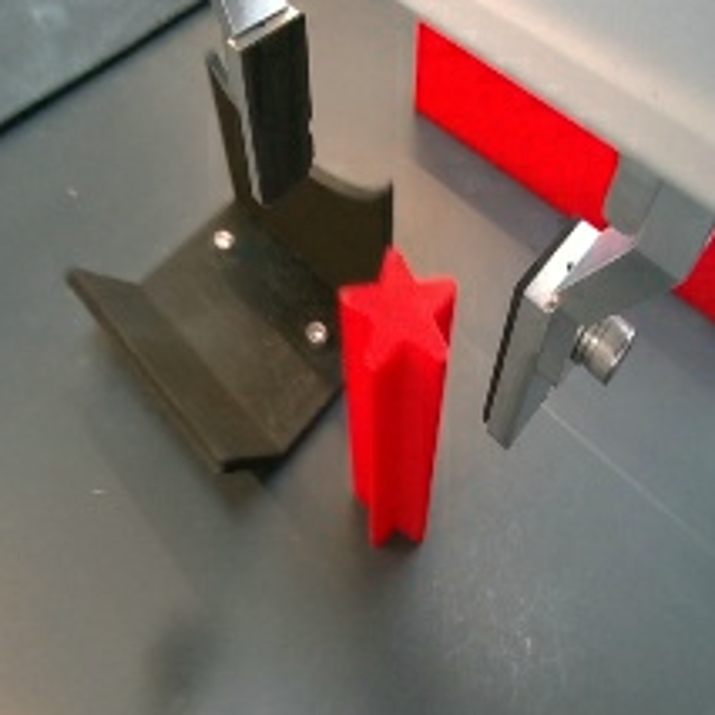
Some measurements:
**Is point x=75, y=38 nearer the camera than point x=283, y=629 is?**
no

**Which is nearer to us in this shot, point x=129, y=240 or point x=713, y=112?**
Point x=713, y=112, by the look of it.

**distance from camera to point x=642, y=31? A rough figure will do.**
About 64 millimeters from the camera.

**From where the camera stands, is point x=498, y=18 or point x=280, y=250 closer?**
Looks like point x=498, y=18.

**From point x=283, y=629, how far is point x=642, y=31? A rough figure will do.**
Best guess: 196 millimeters.

